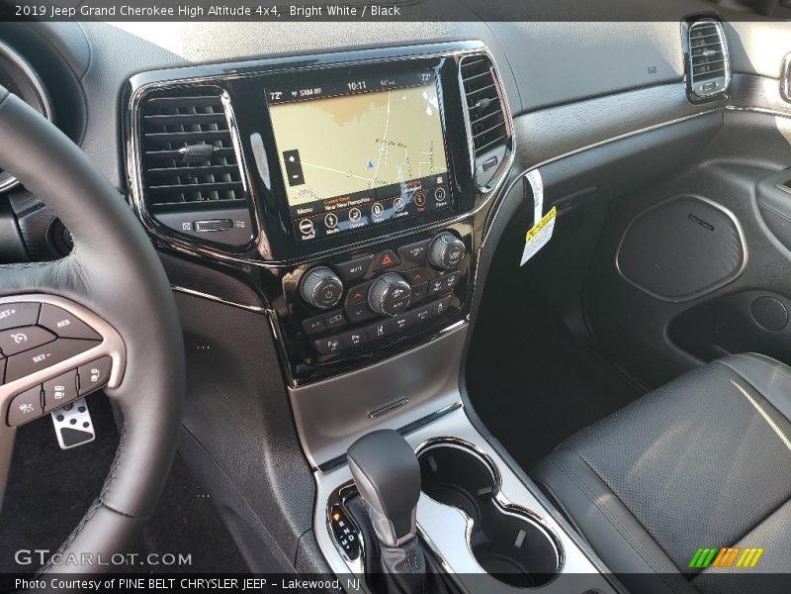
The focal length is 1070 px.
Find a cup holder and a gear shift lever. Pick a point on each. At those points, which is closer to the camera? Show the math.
Cup holder: pixel (490, 517), depth ≈ 115.2 cm
Gear shift lever: pixel (388, 483), depth ≈ 97.3 cm
Compare the depths: 97.3 < 115.2
Closer: gear shift lever
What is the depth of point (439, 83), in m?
1.09
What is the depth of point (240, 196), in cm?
98.3
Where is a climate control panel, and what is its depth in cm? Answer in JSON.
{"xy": [375, 297], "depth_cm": 106.8}
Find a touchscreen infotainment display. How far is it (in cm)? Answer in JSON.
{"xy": [359, 152], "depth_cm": 103.5}
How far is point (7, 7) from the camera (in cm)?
88.6
